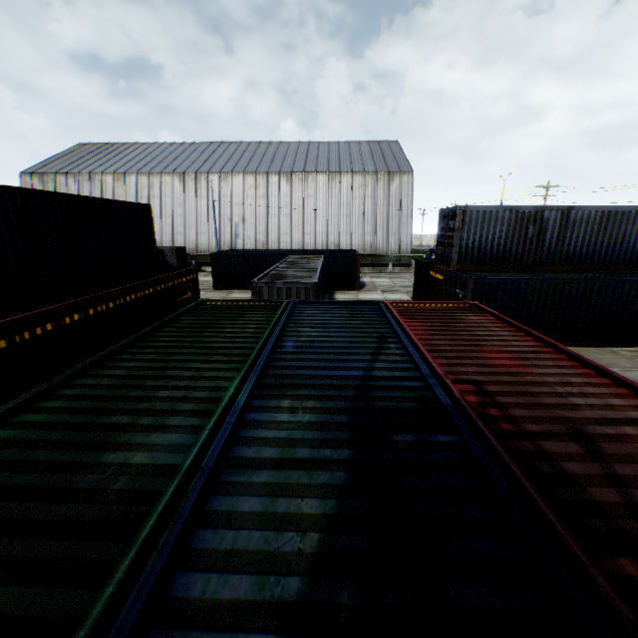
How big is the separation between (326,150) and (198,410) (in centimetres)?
4731

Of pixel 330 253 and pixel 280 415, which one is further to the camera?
pixel 330 253

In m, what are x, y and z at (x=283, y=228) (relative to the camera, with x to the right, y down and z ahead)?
(-4.26, -10.87, 38.44)

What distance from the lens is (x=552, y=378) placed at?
4598 mm

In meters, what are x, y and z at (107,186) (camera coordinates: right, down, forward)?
(-25.84, -16.11, 38.91)

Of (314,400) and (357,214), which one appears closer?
(314,400)

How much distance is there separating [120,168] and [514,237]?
1753 inches

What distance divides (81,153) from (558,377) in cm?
5965

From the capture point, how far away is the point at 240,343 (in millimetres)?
6020

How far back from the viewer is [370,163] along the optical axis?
39719mm

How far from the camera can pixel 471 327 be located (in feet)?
23.0

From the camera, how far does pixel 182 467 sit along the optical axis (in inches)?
107

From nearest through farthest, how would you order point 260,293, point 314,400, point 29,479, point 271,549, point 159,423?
point 271,549 → point 29,479 → point 159,423 → point 314,400 → point 260,293

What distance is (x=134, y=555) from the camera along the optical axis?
1986 mm

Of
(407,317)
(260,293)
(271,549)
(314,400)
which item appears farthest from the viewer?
(260,293)

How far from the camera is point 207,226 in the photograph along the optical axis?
3859 cm

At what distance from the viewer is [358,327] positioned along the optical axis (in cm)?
696

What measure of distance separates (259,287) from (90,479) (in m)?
9.95

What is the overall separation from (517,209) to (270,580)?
685 inches

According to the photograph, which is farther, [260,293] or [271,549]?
[260,293]

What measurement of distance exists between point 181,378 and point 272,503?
2.74 m

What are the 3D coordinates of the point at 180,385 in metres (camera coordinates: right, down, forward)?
(-1.89, 0.91, 4.37)

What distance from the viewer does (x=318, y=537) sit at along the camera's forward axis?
2.22 m
